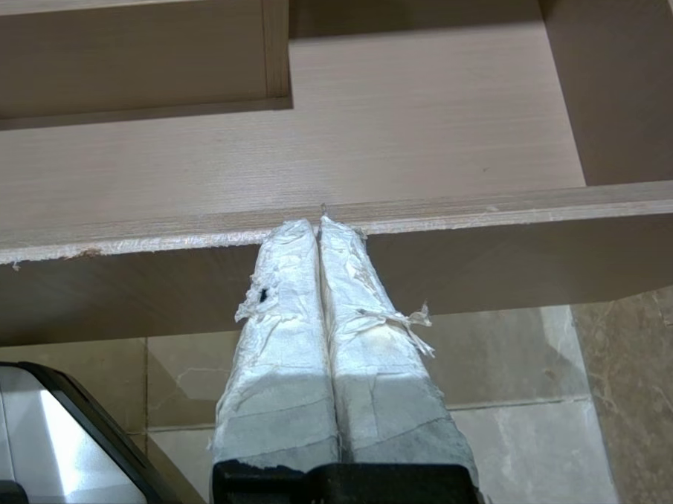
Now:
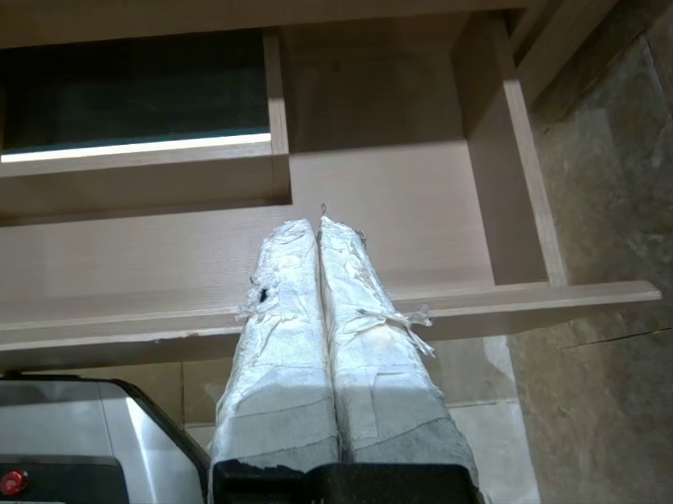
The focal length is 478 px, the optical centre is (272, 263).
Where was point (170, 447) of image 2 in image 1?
[104, 466]
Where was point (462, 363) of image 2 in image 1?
[514, 348]
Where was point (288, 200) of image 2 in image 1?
[287, 103]
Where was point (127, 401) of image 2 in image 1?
[41, 395]
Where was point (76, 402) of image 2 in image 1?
out of view
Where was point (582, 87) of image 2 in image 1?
out of view
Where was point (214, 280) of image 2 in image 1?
[176, 216]
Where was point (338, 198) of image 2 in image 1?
[360, 100]
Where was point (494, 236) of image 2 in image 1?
[596, 148]
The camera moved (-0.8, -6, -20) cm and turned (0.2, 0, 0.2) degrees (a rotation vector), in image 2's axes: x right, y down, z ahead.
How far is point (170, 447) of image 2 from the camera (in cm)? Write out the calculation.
Match in image 1: (104, 466)
Lens distortion: small
Corrected for the turn = (104, 466) rotated by (-0.2, 0, -0.2) degrees = (104, 469)
Disparity in x = 104 − 170 = -66 px
Pixels from centre = 104 − 272 = -168 px
Depth = (focal length × move right − pixels from centre × move ahead) / disparity = (478 × (-0.8) − (-168) × (-20)) / (-66) = (-382.4 − 3360) / (-66) = -3742.4 / (-66) = 56.7 cm
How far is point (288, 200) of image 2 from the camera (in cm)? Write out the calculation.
Match in image 1: (287, 103)
Lens distortion: small
Corrected for the turn = (287, 103) rotated by (-0.2, 0, -0.2) degrees = (286, 105)
Disparity in y = 105 − 200 = -95 px
Pixels from centre = 105 − 263 = -158 px
Depth = (focal length × move down − pixels from centre × move ahead) / disparity = (478 × (-6) − (-158) × (-20)) / (-95) = (-2868 − 3160) / (-95) = -6028 / (-95) = 63.5 cm
